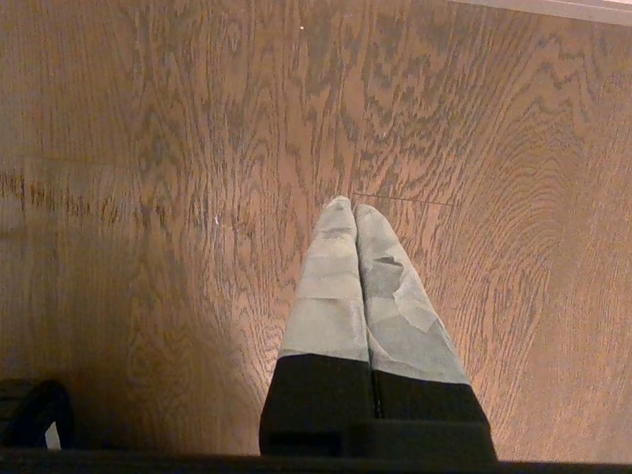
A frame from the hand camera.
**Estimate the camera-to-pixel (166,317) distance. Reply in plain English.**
Estimated at 563 mm.

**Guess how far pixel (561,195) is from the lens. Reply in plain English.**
The depth is 541 mm.

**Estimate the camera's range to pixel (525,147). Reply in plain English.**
About 524 mm from the camera.

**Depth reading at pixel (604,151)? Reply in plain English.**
The camera is 529 mm from pixel (604,151).

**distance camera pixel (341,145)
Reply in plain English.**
The camera is 517 mm from pixel (341,145).

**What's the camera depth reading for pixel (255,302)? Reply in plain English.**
Pixel (255,302) sits about 562 mm away.

